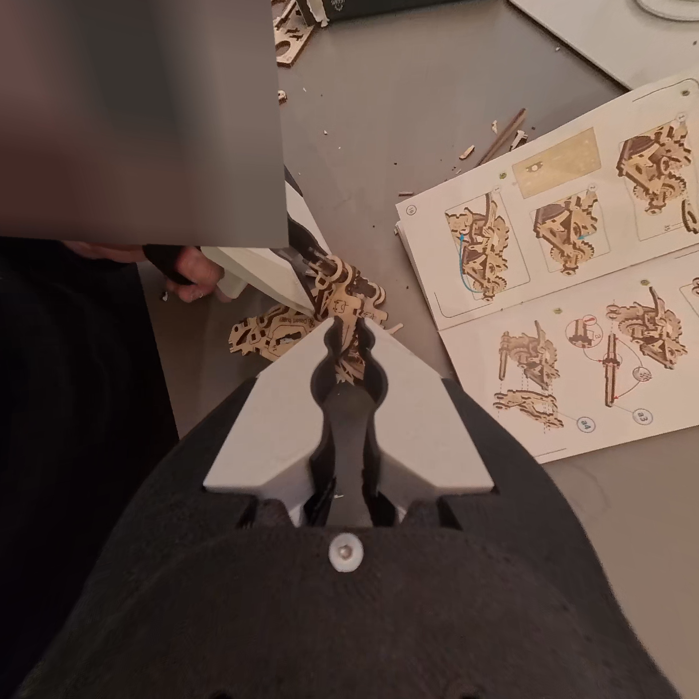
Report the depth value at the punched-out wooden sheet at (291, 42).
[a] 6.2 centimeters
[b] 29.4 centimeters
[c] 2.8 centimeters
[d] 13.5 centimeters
[b] 29.4 centimeters
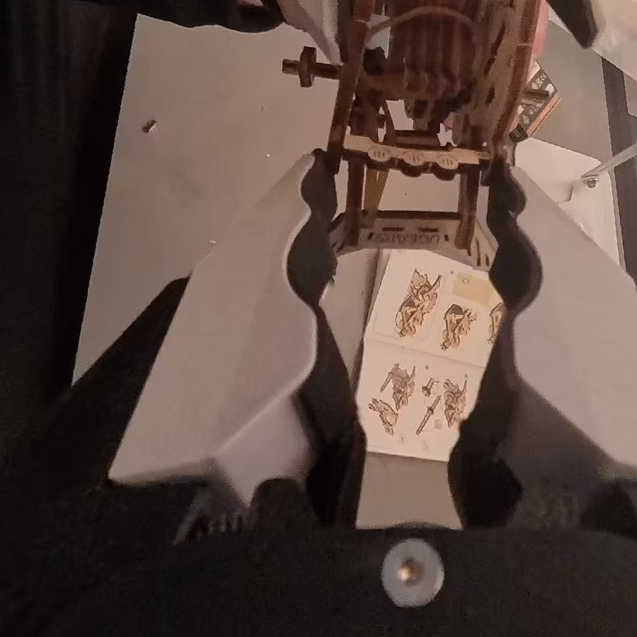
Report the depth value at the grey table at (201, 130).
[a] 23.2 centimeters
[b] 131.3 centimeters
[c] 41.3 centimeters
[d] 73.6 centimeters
[c] 41.3 centimeters
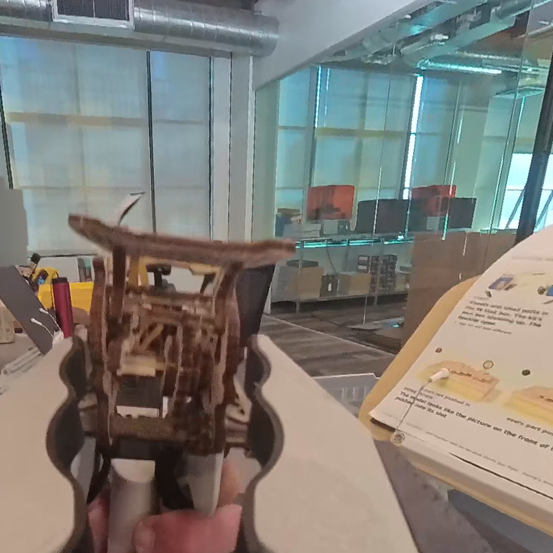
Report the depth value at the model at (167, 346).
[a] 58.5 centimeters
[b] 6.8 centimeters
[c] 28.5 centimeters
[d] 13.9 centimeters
[d] 13.9 centimeters
